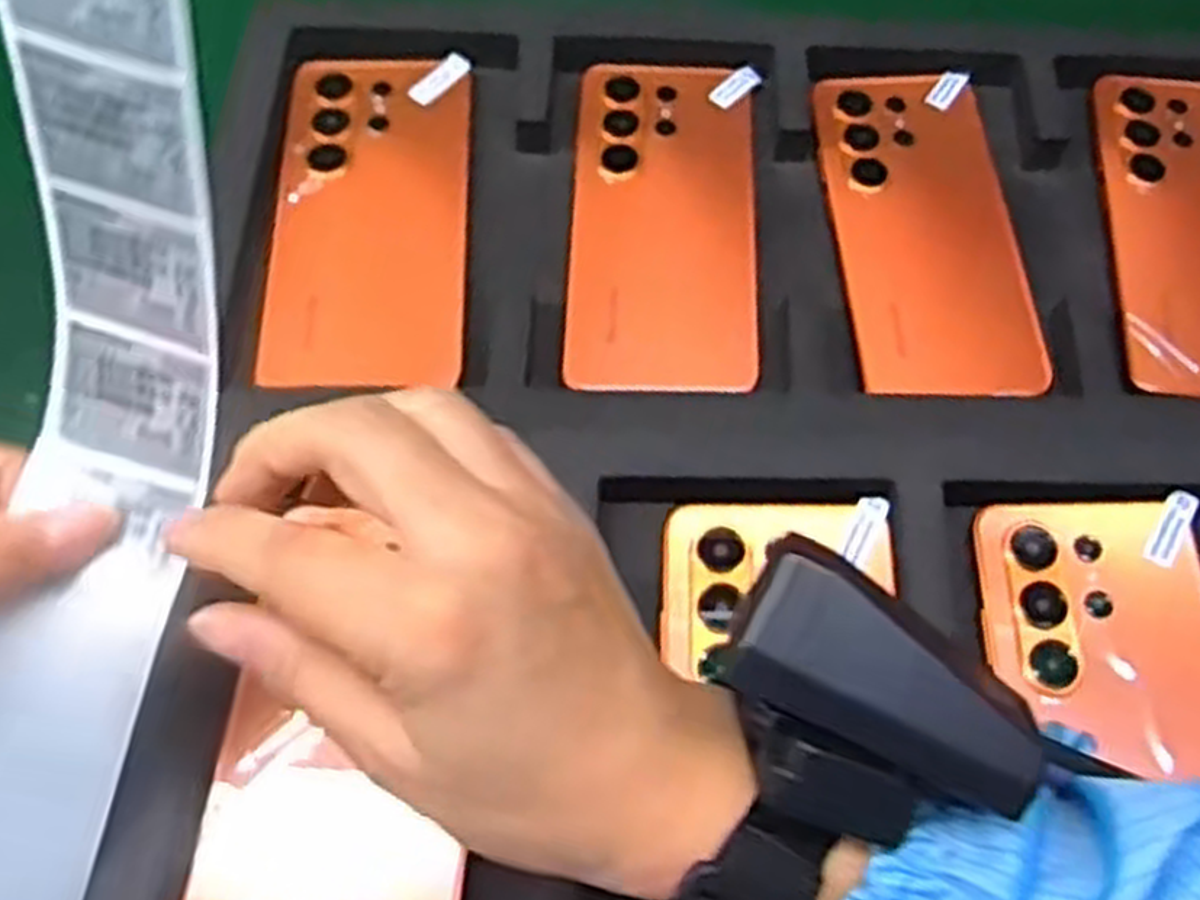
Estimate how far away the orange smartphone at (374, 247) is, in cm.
48.2
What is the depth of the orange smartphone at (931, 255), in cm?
49.7
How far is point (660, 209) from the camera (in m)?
0.486
